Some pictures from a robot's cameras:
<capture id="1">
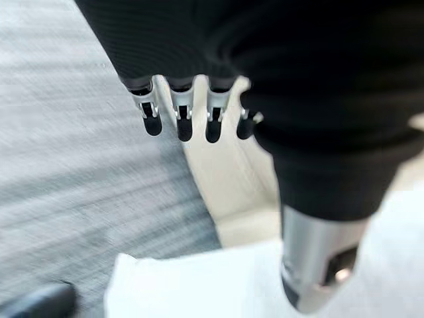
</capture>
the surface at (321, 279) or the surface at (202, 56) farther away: the surface at (321, 279)
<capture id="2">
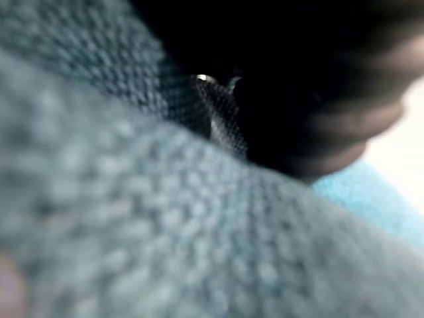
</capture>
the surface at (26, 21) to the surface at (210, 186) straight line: 0.055 metres
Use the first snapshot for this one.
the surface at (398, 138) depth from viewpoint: 0.053 metres
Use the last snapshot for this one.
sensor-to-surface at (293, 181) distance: 0.068 metres
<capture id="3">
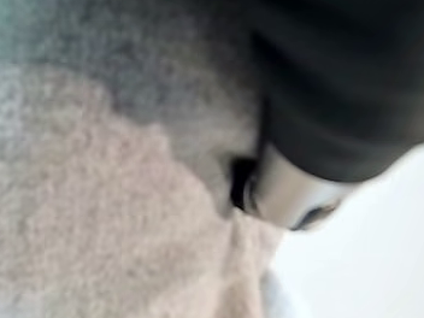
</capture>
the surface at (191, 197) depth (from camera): 0.096 metres
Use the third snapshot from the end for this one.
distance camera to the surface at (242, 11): 0.049 metres
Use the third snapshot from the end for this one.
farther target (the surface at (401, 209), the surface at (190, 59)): the surface at (401, 209)
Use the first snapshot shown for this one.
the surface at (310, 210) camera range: 0.065 metres
